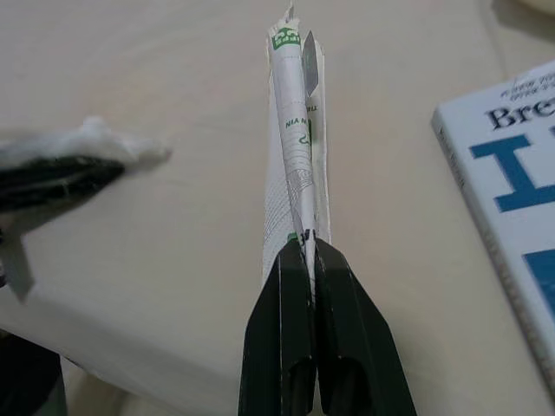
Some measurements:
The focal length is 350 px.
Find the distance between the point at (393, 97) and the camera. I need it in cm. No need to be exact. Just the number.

23

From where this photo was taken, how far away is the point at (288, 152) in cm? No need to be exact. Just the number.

12

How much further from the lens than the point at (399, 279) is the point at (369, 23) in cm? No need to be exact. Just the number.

13

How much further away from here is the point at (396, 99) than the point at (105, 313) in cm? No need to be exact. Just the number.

5

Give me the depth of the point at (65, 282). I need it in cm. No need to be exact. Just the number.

19

